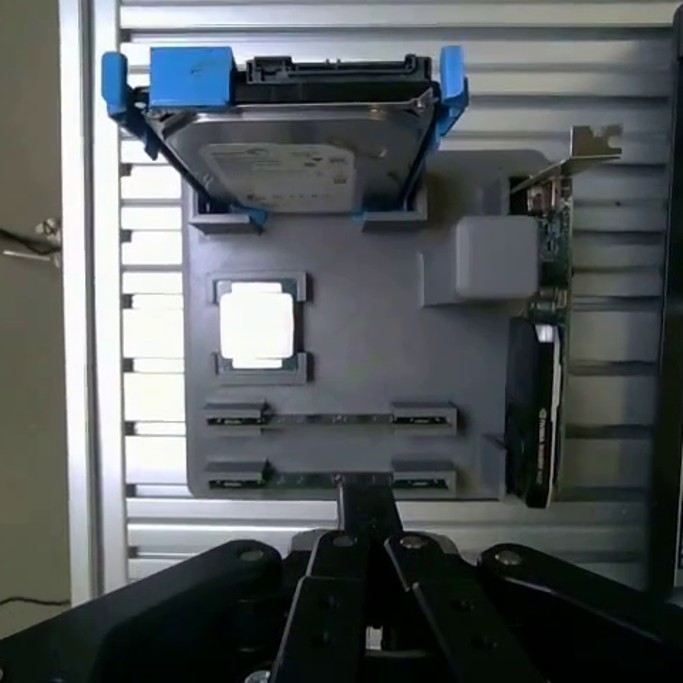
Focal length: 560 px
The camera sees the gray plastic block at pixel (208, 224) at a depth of 302 millimetres.
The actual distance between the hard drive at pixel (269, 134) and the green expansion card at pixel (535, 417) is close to 175 millimetres.
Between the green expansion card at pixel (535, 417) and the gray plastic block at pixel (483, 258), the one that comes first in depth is the gray plastic block.
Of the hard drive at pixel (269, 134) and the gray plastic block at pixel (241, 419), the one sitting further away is the gray plastic block.
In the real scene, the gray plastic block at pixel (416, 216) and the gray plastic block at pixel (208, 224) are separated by 111 millimetres, point to point.
